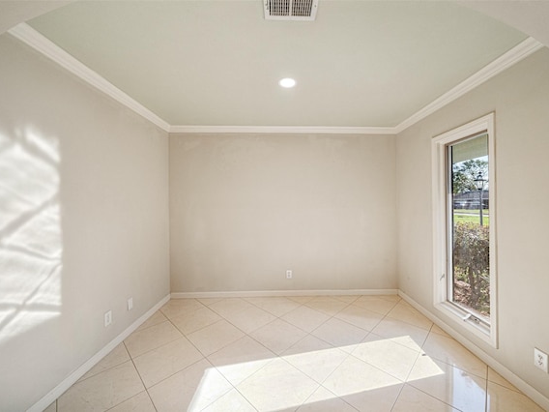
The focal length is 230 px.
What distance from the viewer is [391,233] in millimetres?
3363

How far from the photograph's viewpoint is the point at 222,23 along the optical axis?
1430 millimetres

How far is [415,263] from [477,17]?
2.56 metres

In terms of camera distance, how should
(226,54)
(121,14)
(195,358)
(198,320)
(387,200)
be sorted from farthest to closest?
(387,200) → (198,320) → (195,358) → (226,54) → (121,14)

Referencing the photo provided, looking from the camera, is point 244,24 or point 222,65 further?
point 222,65

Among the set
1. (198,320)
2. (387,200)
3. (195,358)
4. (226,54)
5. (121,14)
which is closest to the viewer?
(121,14)

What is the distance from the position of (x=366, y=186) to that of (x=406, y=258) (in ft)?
3.79

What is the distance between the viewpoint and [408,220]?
306cm

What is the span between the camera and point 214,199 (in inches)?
136

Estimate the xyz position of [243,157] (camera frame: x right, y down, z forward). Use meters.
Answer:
(-0.44, -0.71, 3.44)

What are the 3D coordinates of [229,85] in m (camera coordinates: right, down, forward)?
(-0.40, -1.11, 2.17)

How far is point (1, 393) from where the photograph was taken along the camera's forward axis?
1.44 metres

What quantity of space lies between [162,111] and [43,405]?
2.78m

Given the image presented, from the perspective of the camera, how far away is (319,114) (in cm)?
286

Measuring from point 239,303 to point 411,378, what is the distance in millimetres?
2173

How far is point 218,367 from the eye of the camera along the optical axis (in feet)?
6.56

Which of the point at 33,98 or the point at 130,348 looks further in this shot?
the point at 130,348

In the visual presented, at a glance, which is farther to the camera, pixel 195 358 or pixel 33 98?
pixel 195 358

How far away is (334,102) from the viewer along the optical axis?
8.17ft

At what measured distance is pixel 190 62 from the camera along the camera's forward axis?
6.00ft

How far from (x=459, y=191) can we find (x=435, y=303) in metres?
1.28

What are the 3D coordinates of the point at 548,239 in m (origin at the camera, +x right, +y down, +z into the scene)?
(1.80, 0.22, 1.43)

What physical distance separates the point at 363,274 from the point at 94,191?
3377mm
